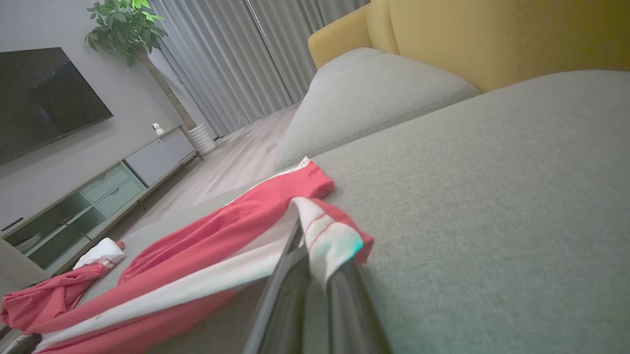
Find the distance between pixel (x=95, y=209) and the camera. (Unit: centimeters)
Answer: It's about 182.1 cm away.
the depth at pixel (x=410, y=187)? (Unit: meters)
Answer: The depth is 0.249 m.
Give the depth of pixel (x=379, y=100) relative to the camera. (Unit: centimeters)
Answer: Somewhere near 62.9 cm.
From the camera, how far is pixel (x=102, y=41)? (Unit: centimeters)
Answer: It's 252.4 cm away.
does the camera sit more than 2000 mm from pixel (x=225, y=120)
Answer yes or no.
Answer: Yes.
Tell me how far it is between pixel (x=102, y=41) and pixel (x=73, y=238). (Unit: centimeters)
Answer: roughly 226.0 cm
